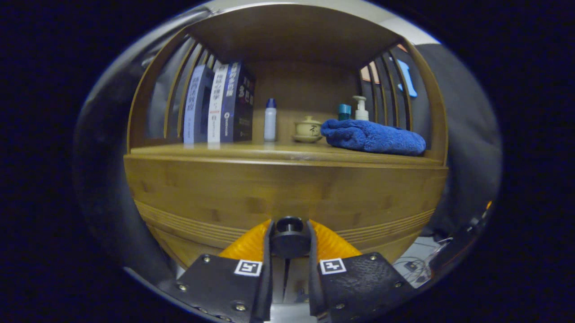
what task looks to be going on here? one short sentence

The gripper seems to be pulling or pushing the wooden drawer by its dark knob.

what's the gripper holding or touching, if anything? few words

a round dark knob, apparently

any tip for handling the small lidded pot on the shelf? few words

grip the body gently, keep it upright

Say the depth of the folded blue towel at (373, 137).

It's 18.0 centimeters away.

What depth would a depth sensor at the camera report for the small white bottle at (270, 120)?

Looks like 35.9 centimeters.

The spot at (360, 109): how much farther than the spot at pixel (369, 242)?

Approximately 24.4 centimeters.

From the camera, how far is the spot at (307, 139)?

It's about 37.4 centimeters away.

